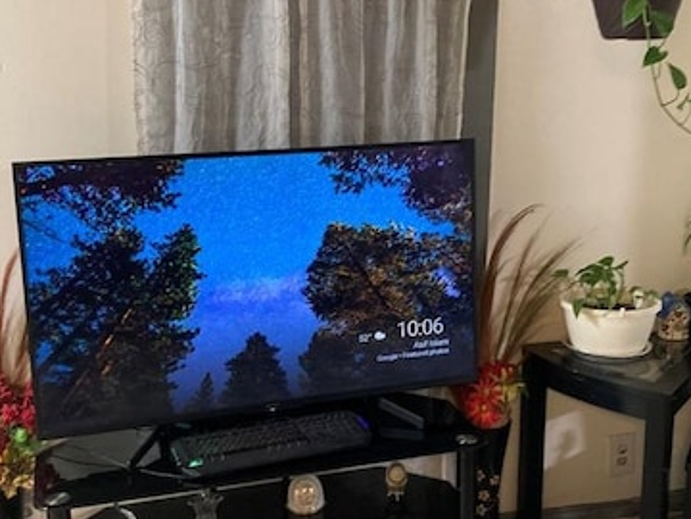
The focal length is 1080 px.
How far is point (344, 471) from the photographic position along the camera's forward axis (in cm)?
281

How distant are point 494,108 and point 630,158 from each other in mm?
438

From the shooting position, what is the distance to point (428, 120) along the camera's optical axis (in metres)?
2.58

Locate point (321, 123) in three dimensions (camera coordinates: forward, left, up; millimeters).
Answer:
(2524, 55, 315)

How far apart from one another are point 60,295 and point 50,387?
20cm

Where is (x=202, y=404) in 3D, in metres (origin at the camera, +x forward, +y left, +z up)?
(2.39, 0.31, -0.32)

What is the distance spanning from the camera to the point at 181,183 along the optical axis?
230 centimetres

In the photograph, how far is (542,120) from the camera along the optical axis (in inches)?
110

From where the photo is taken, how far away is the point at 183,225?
7.59 feet

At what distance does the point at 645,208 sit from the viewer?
9.68 ft

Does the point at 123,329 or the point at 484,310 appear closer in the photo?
the point at 123,329

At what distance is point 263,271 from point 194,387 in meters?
0.29

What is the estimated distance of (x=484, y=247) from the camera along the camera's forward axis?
2.79 m

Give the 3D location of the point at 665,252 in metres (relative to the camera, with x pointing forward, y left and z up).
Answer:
(3.00, -0.89, 0.02)

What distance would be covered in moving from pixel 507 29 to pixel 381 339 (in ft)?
2.82

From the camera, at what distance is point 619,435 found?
310 centimetres

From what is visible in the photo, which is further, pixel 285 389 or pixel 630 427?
pixel 630 427

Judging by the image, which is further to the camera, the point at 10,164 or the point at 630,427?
the point at 630,427

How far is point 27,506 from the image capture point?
8.47ft

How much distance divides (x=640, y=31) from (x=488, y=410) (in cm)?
100

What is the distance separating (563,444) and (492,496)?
361 millimetres
